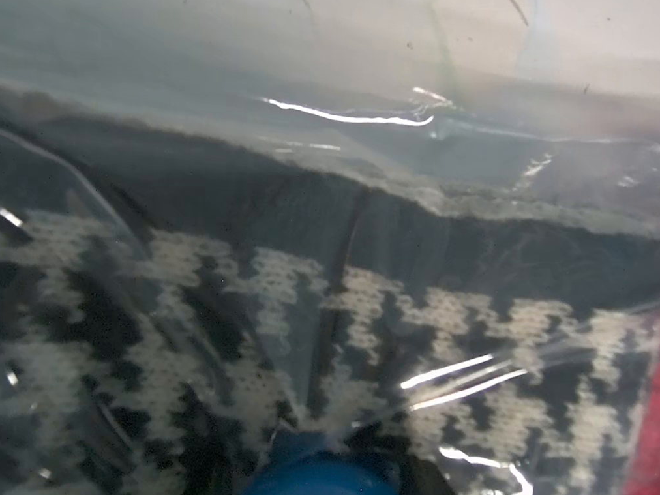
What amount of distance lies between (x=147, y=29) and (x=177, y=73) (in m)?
0.012

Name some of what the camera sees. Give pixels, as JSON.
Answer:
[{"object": "black-and-white houndstooth scarf", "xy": [315, 342]}]

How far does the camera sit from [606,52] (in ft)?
0.479

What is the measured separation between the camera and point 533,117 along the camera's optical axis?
139 mm

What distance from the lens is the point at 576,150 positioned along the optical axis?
14.4 centimetres

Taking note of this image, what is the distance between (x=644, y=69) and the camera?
151 mm

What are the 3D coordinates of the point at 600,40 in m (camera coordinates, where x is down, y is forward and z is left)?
(-0.066, 0.145, -0.092)

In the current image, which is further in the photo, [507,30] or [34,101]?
[507,30]

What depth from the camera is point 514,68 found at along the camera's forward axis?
0.446 feet

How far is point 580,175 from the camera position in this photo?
0.144 m

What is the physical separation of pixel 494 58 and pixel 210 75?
8.7 centimetres

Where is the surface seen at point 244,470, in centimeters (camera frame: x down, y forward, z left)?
(5.3, 11.6, 2.2)

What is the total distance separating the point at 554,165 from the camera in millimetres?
142

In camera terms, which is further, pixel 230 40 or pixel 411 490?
pixel 230 40

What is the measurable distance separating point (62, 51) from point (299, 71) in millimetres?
58

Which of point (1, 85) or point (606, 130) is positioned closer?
point (1, 85)

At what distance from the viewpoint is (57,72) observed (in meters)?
0.101

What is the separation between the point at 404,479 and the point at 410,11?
11.5cm
